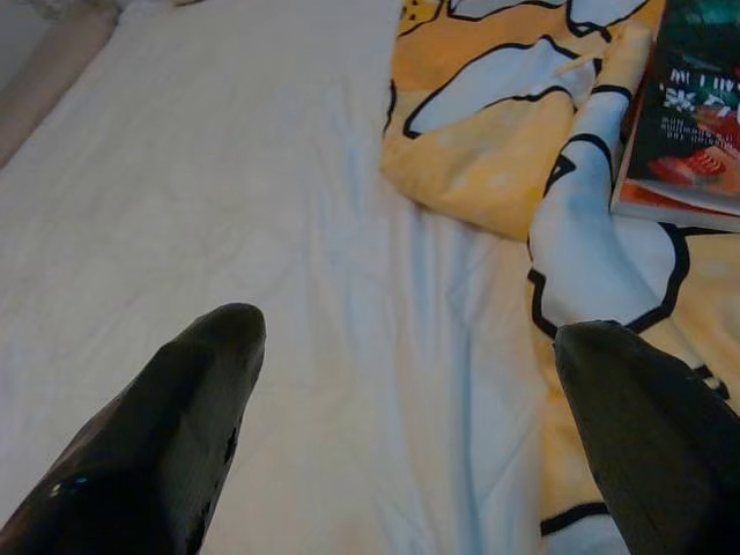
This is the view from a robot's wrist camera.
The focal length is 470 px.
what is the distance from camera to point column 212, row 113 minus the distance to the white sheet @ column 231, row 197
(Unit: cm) Approx. 13.4 centimeters.
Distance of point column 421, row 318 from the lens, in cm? Approx. 27.8 centimeters.
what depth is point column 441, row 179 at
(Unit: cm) Approx. 30.9 centimeters.
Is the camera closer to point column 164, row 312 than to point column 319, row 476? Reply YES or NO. NO.
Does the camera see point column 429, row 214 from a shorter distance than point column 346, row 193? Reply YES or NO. YES.
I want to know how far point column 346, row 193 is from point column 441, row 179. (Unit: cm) Approx. 9.1 centimeters.
